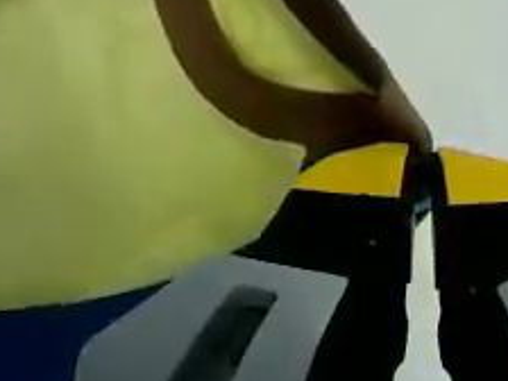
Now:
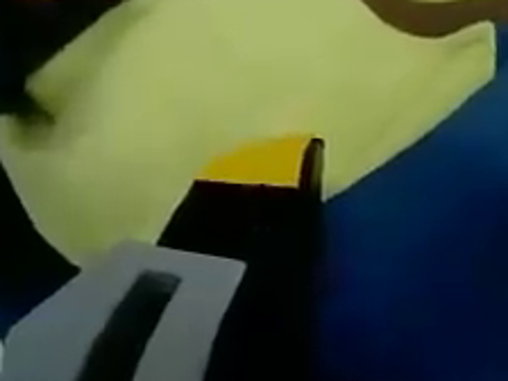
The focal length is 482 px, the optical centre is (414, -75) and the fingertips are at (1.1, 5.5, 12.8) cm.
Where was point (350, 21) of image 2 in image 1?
[163, 74]
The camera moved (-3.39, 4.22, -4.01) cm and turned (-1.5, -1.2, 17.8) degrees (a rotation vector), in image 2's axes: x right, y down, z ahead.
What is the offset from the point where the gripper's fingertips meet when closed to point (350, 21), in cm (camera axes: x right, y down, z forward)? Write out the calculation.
In image 1: (163, 74)
Lens distortion: too large to triangulate
Estimated depth ≈ 19.3 cm
Right of the camera = (x − centre x) × depth / focal length = (350 − 414) × 19.3 / 482 = -2.6 cm
Down from the camera = (y − centre y) × depth / focal length = (21 − (-75)) × 19.3 / 482 = 3.8 cm
From the fingertips = (right, down, depth) − fingertips = (-2.6, 3.8, 19.3) − (1.1, 5.5, 12.8) = (-3.7, -1.7, 6.5) cm
Between the fingers? no
